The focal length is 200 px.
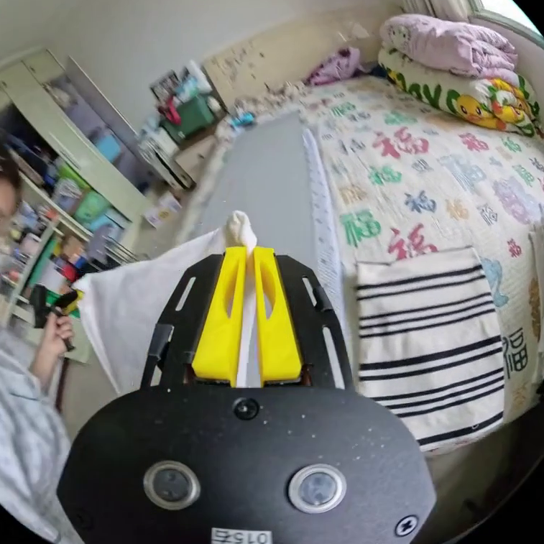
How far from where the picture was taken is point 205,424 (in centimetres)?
4.2

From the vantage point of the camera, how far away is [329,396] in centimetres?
5.1

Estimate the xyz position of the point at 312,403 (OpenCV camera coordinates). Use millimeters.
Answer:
(12, 36, 49)

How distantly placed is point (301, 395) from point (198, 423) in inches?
1.12

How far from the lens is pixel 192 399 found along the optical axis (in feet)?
0.154

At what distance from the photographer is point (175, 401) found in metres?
0.046

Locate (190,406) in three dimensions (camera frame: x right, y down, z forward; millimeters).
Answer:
(-21, 37, 46)

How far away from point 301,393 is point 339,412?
0.012 m

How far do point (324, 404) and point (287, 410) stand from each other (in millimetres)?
10

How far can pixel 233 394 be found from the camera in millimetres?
50

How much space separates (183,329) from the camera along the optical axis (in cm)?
7.0

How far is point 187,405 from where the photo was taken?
0.046 m

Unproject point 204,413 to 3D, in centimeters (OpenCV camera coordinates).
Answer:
(-1.7, 3.8, 4.5)

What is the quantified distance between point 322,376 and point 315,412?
1.5cm

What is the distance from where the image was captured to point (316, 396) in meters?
0.051

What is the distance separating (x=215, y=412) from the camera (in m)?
0.045
